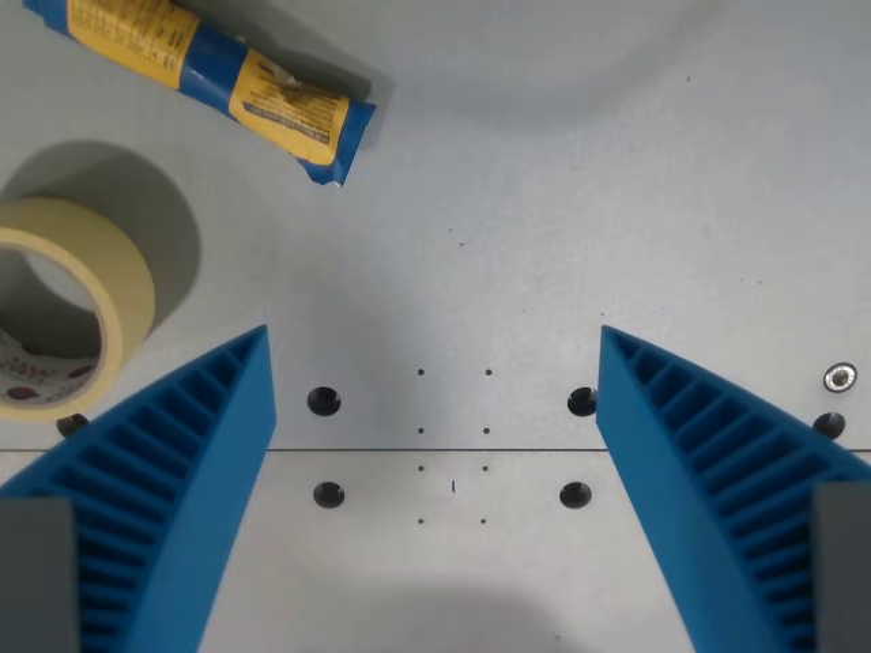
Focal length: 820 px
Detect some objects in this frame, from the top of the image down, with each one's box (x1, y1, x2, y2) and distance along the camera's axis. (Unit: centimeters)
1. blue and yellow tube: [23, 0, 376, 184]; 33.4 cm
2. beige masking tape roll: [0, 199, 155, 422]; 37.1 cm
3. small metal washer: [823, 362, 857, 393]; 43.9 cm

